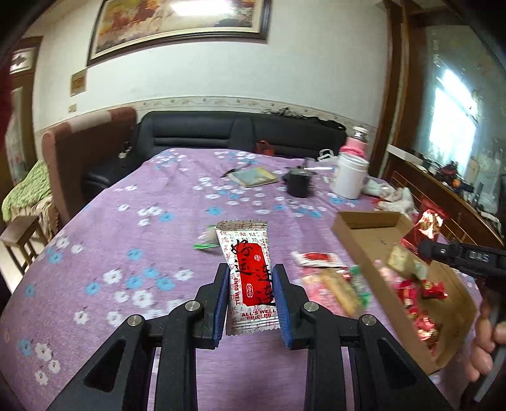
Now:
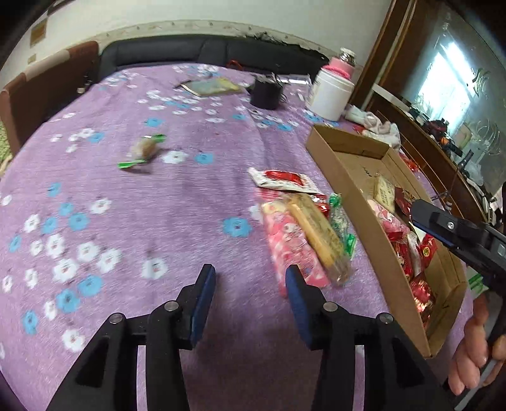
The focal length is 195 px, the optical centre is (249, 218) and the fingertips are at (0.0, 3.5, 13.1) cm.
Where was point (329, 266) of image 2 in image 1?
[352, 314]
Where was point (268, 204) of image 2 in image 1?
[308, 277]
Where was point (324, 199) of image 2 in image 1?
[347, 270]
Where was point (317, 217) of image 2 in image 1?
[342, 283]
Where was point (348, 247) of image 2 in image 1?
[365, 301]
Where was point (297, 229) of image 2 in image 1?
[328, 292]
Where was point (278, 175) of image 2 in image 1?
[314, 256]
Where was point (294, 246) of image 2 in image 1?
[326, 303]
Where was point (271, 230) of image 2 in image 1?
[311, 294]
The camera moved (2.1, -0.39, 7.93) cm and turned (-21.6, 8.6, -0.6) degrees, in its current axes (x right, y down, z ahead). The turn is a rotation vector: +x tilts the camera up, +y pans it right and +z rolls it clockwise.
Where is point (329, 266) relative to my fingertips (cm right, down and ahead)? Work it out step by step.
Same point in image 1: (352, 314)
Lens distortion: too large to triangulate
Depth ≈ 14.0 cm
Right of the camera ≈ 6.2 cm
Down from the camera ≈ 3.8 cm
From the fingertips = (right, down, depth) − fingertips = (6.2, 3.8, 14.0) − (0.0, 3.5, 13.1) = (6.2, 0.3, 0.9) cm
Is that point where the fingertips would close? no
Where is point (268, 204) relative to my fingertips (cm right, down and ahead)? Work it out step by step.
Same point in image 1: (308, 277)
Lens distortion: small
Without the rotation = (308, 277) rotated by (21.6, -8.6, 0.6) degrees = (275, 201)
Shift in x = 275 − 268 = 7 px, too small to triangulate
Depth ≈ 16.2 cm
Right of the camera = (x − centre x) × depth ÷ focal length = (268 − 249) × 16.2 ÷ 195 = 1.6 cm
Down from the camera = (y − centre y) × depth ÷ focal length = (204 − 218) × 16.2 ÷ 195 = -1.2 cm
From the fingertips = (right, down, depth) − fingertips = (1.6, -1.2, 16.2) − (0.0, 3.5, 13.1) = (1.6, -4.7, 3.1) cm
Is that point where the fingertips would close? no
